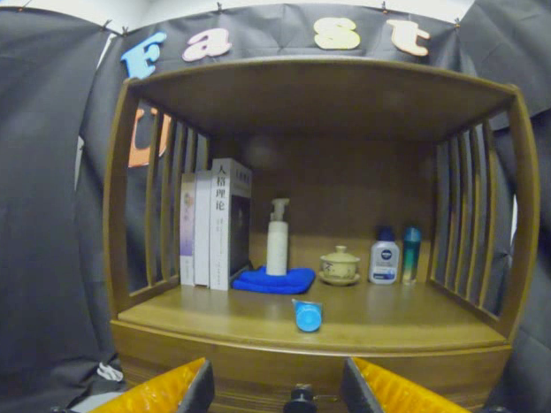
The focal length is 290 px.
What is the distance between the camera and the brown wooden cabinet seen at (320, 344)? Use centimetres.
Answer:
27.5 cm
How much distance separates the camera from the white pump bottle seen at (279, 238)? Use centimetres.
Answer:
57.9 cm
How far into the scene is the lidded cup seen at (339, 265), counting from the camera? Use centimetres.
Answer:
52.5 cm
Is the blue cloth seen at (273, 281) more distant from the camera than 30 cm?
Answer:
yes
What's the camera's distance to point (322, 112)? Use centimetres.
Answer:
48.1 cm
